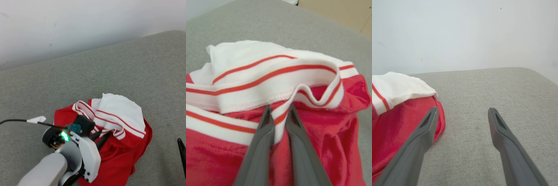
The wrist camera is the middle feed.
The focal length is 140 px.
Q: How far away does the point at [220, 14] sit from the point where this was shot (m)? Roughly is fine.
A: 0.33 meters
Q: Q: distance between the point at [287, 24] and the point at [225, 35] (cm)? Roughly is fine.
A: 16 centimeters
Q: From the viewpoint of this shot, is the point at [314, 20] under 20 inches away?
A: yes
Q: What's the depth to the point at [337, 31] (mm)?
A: 373 millimeters
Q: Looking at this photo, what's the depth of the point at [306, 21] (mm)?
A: 374 millimeters
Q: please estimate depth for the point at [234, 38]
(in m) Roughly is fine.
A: 0.26 meters
